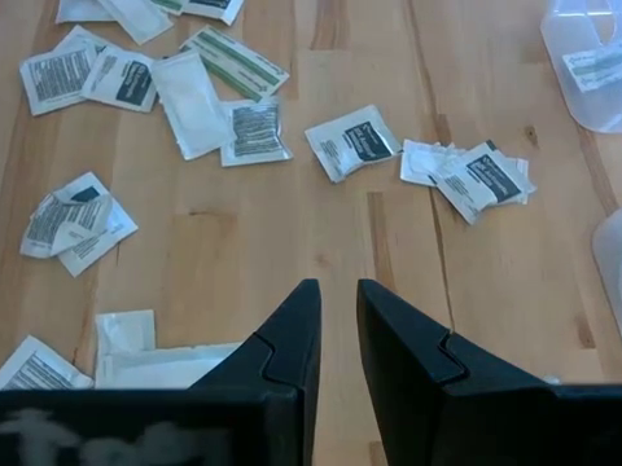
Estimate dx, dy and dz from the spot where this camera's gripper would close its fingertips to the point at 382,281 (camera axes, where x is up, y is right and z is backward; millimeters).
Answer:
(-13, 36, -162)

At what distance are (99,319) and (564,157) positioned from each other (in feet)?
1.102

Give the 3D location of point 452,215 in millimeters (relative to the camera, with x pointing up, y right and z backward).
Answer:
(12, 97, -289)

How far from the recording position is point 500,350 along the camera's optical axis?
0.845 ft

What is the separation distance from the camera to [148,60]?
1.066 feet

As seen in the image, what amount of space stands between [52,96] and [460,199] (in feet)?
1.007

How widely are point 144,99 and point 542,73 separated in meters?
0.312

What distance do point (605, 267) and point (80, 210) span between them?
341 millimetres

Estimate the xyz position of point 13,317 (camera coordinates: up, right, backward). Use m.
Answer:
(-0.052, -0.183, -0.255)

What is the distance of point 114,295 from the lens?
26.2 centimetres

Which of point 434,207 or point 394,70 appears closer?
point 434,207

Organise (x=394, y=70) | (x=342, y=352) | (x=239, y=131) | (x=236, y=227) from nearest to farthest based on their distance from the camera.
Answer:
(x=342, y=352) → (x=236, y=227) → (x=239, y=131) → (x=394, y=70)

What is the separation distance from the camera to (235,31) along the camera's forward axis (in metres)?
0.342

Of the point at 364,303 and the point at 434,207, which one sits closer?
the point at 364,303

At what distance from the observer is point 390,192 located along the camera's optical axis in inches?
11.58

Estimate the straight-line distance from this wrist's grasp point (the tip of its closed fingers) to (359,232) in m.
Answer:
0.176

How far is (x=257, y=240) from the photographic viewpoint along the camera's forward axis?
279 mm

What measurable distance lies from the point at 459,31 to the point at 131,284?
32.2 centimetres

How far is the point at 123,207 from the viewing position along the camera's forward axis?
0.930 ft

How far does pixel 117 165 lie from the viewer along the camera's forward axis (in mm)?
295

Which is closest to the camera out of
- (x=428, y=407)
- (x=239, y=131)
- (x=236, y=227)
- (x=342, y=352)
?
(x=428, y=407)

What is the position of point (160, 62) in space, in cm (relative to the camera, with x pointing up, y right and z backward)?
(13.2, -11.7, -32.3)

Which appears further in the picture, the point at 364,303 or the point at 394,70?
the point at 394,70

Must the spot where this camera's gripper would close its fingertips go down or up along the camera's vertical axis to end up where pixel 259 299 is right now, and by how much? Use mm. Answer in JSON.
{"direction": "down", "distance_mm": 24}

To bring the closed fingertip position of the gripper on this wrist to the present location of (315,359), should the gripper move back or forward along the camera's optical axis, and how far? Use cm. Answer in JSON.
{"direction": "back", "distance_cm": 3.1}

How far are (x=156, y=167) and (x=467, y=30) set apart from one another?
0.275m

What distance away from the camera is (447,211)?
29.0 cm
